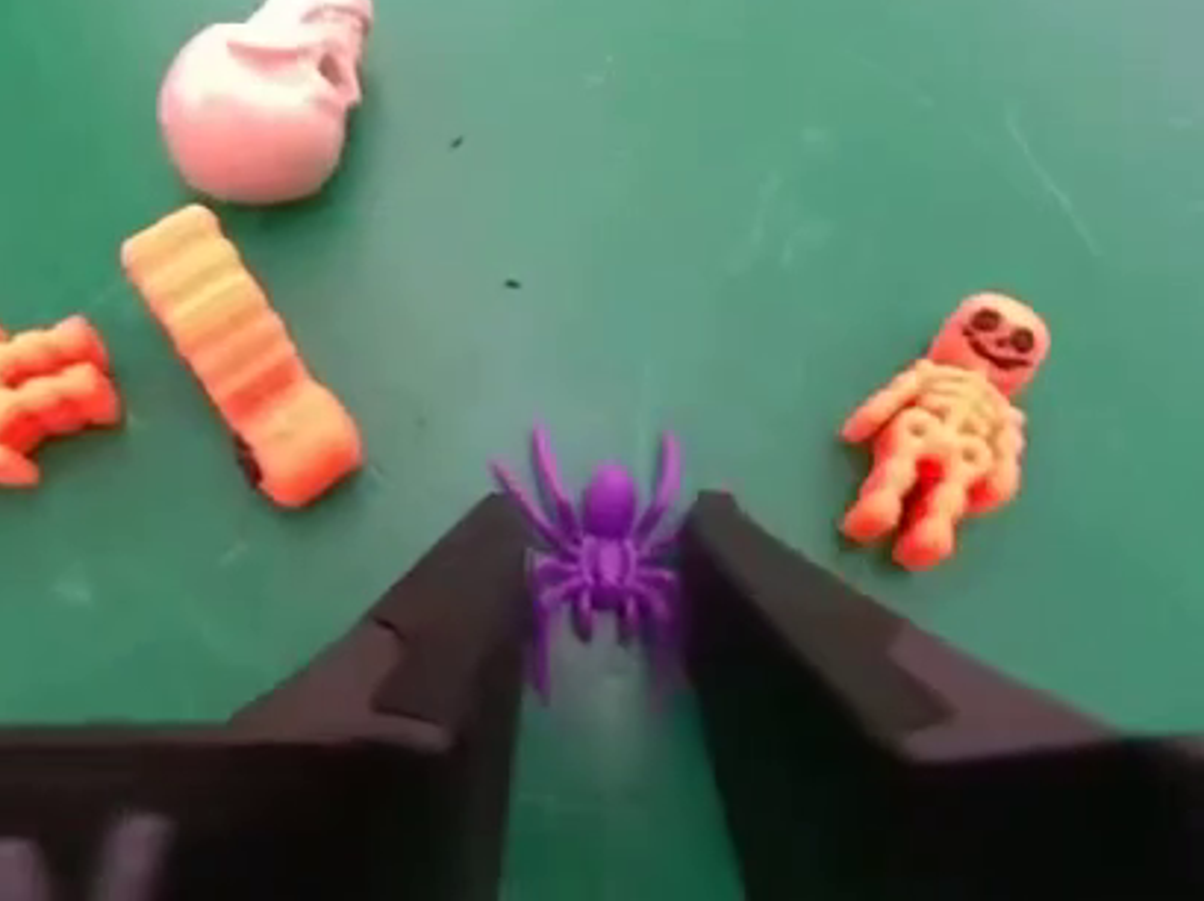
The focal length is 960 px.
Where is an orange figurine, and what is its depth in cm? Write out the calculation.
Position in the image: (943, 419)
Edge pixels: (849, 537), (1047, 339)
Size in pixels = √((1047 - 849)² + (537 - 339)²) = 280 px
Real size ≈ 3.4 cm
Depth = focal length · real size / size in pixels = 960 · 3.4 / 280 = 11.7 cm
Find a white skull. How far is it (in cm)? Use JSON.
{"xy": [257, 95], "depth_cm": 11.4}
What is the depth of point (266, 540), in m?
0.111
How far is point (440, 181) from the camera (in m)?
0.127
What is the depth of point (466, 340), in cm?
12.3
